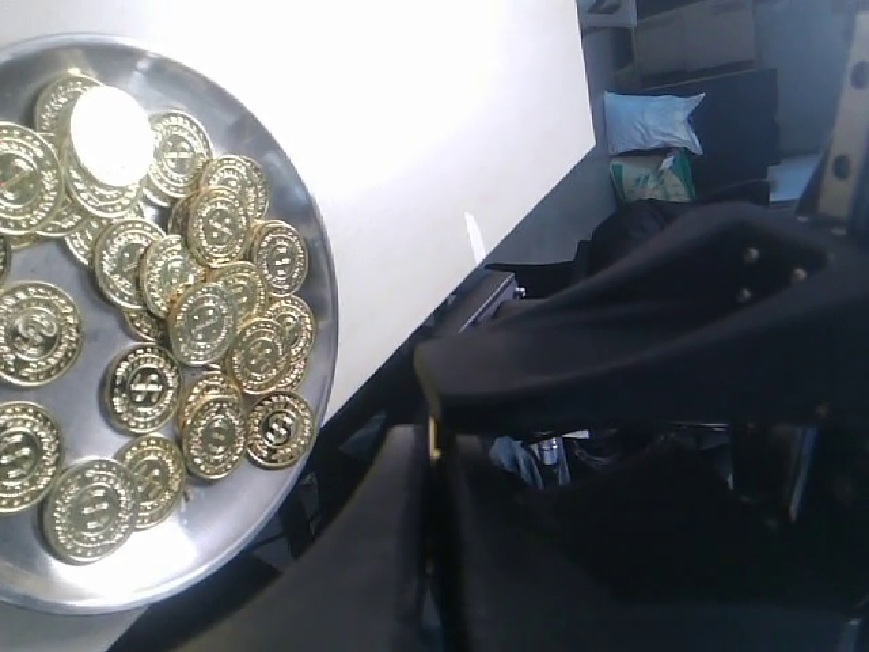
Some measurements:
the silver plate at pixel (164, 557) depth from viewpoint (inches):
9.9
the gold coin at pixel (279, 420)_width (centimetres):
3.1
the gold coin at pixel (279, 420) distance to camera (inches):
12.2
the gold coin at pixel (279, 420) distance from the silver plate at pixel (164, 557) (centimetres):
7.6
